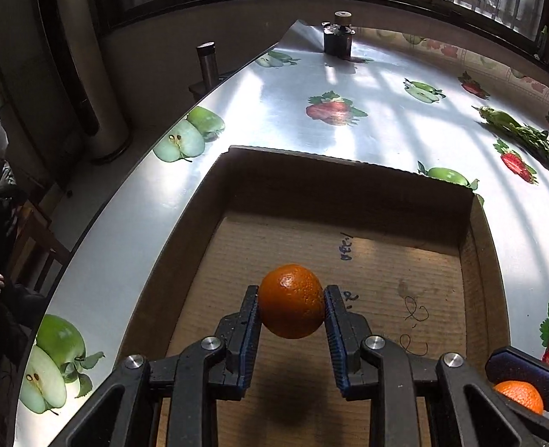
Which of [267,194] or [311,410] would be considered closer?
[311,410]

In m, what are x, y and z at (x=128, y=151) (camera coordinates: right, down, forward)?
(-1.020, -0.497, 1.567)

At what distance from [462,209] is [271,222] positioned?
0.500 ft

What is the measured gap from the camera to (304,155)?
183 mm

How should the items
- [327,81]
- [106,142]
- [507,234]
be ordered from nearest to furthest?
[507,234] < [327,81] < [106,142]

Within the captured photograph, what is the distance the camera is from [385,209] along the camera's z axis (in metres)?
0.191

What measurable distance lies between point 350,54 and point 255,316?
53.9cm

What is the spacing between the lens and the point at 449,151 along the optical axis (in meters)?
0.241

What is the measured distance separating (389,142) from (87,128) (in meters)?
1.773

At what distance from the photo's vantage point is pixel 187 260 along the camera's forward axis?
16.4 centimetres

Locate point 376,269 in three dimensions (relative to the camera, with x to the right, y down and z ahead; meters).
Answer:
(0.068, 0.031, 0.164)

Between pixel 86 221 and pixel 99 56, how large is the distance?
3.390 feet

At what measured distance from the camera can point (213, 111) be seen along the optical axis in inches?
10.85

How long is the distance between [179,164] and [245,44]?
1.167 metres

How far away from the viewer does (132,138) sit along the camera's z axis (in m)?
1.635

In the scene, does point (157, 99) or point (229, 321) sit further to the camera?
point (157, 99)

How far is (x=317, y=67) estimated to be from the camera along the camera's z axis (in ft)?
1.280

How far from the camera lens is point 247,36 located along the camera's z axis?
3.363 feet

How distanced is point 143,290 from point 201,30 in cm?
139.9

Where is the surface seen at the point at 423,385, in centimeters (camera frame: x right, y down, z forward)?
(4.3, 4.9, 5.8)

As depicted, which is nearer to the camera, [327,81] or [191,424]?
[191,424]

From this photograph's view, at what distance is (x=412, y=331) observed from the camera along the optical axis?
136mm

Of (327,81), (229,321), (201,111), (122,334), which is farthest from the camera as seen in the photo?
(327,81)
